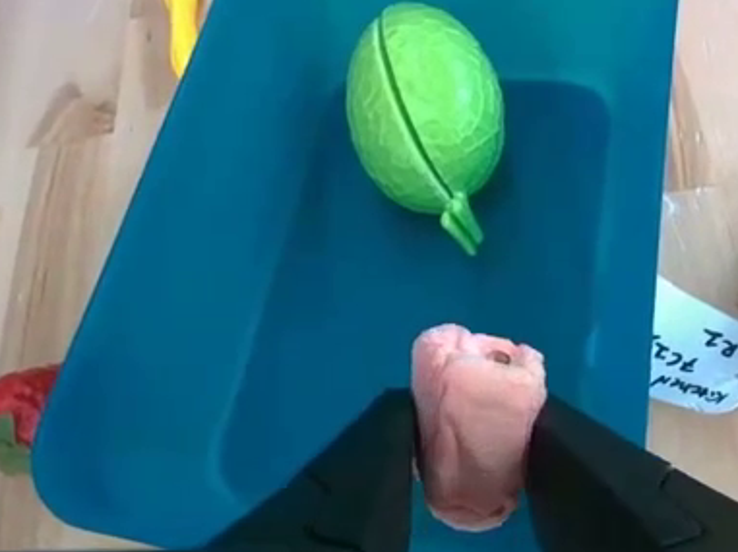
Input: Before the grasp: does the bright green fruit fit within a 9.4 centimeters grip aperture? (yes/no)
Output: Yes
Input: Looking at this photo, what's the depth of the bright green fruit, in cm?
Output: 18
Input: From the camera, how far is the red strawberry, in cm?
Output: 18
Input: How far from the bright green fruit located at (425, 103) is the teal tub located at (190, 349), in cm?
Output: 10
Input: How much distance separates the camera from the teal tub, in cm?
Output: 18
